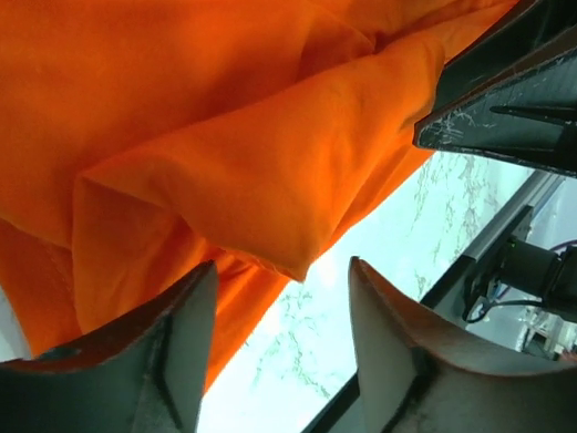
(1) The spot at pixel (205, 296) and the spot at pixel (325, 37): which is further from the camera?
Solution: The spot at pixel (325, 37).
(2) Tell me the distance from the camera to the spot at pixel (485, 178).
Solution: 18.2 inches.
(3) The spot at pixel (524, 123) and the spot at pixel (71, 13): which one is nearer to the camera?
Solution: The spot at pixel (71, 13).
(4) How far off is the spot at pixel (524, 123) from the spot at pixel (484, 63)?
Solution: 1.6 inches.
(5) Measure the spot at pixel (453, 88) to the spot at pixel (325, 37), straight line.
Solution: 3.0 inches.
